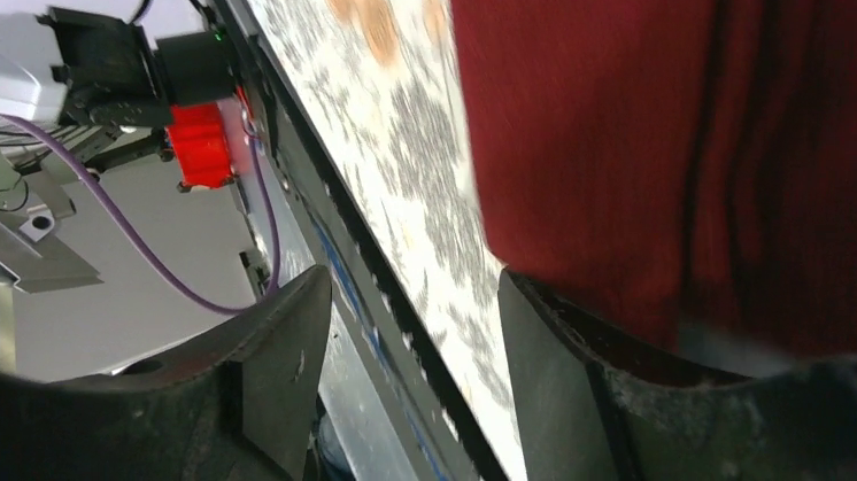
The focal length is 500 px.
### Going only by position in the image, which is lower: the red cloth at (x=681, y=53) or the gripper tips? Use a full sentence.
In the image, the gripper tips appear lower than the red cloth at (x=681, y=53).

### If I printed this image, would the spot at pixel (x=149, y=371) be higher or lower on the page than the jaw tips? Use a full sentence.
In the image, the spot at pixel (x=149, y=371) appears lower than the jaw tips.

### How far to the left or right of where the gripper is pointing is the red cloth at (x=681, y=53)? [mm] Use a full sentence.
The lateral move that lines the hand up with the red cloth at (x=681, y=53) is 44 mm right.

